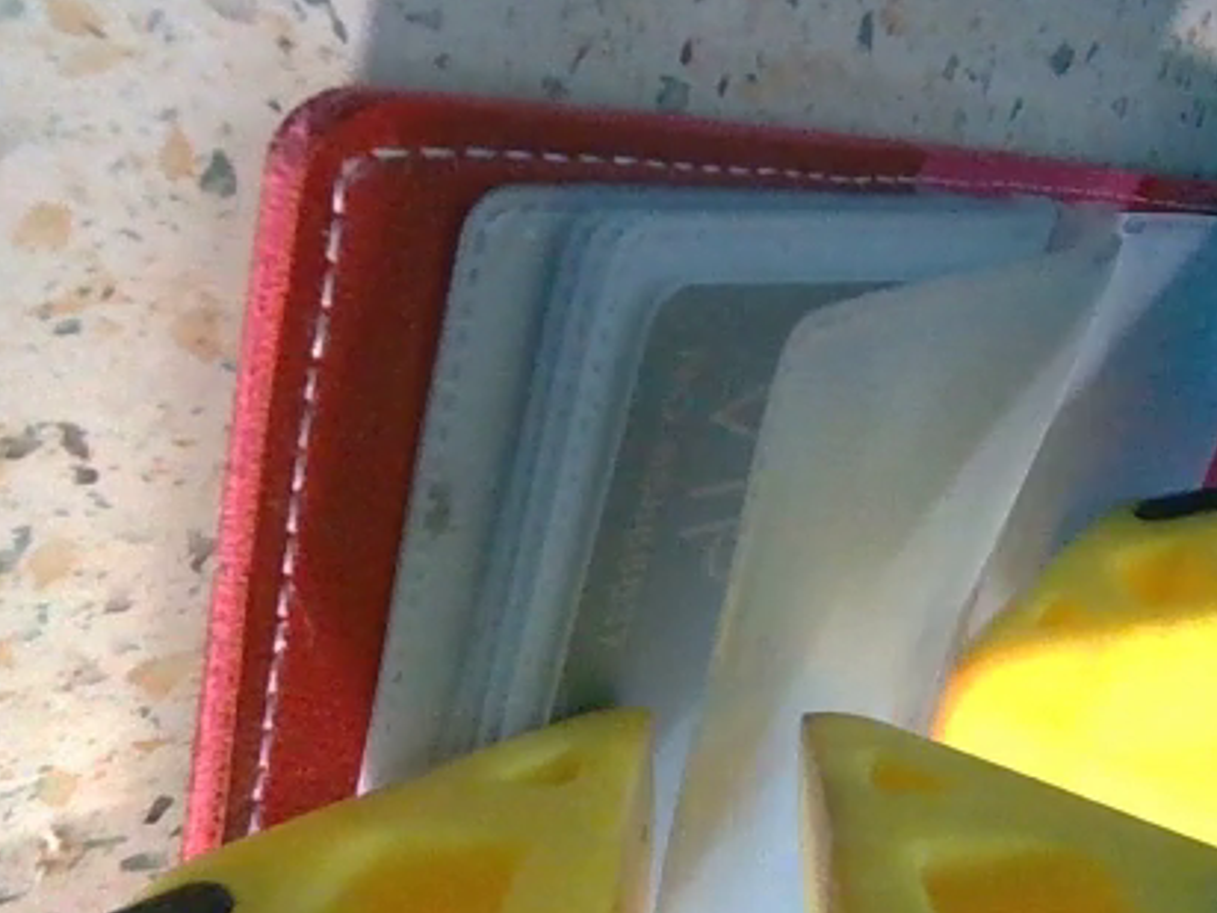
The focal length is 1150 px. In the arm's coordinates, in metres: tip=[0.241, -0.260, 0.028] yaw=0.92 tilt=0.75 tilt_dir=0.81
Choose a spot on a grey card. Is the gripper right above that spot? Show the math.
Grey card: at (666, 456)
Spot straight below the gripper: (673, 726)
Gap right in the image ≈ 0.000 m
Gap up in the image ≈ 0.028 m
Image right, in the arm's axes = (cos(yaw), sin(yaw)) = (cos(0.92), sin(0.92)) = (0.606, 0.796)
Image up, in the arm's axes = (-sin(yaw), cos(yaw)) = (-0.796, 0.606)
Move = gap right * image right + gap up * image up = 0.000 * (0.606, 0.796) + 0.028 * (-0.796, 0.606) = (-0.022, 0.017) m
Target = tip + move = (0.241, -0.260) + (-0.022, 0.017) = (0.219, -0.243) m
Distance to move = sqrt((-0.022)^2 + 0.017^2) = 0.028 m
Lined up (within 0.02 m)? 0.028 >= 0.02, so no
